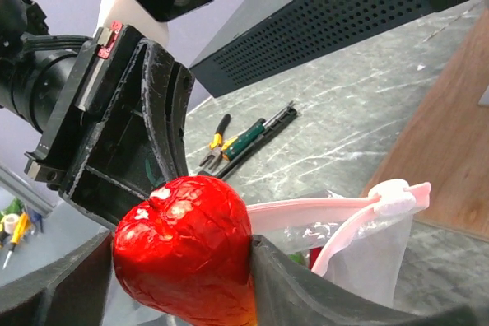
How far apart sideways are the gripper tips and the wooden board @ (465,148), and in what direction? Right: 0.32 meters
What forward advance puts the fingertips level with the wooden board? Roughly 0.22 meters
